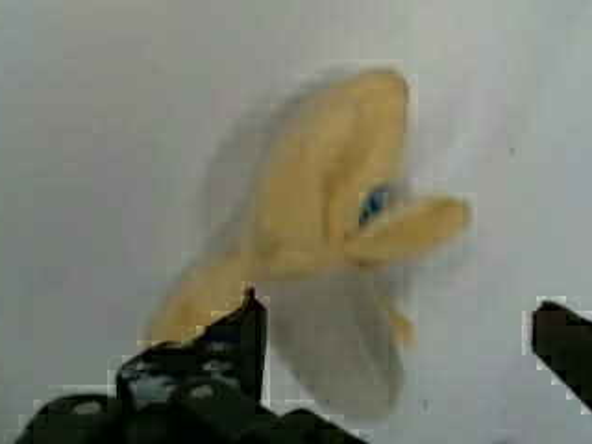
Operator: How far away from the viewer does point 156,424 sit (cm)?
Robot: 9.9
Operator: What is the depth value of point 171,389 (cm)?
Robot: 10.6
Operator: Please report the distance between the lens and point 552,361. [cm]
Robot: 15.8
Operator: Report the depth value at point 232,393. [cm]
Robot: 10.1
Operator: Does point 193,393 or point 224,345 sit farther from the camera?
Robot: point 224,345
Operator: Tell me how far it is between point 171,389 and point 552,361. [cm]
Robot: 10.7
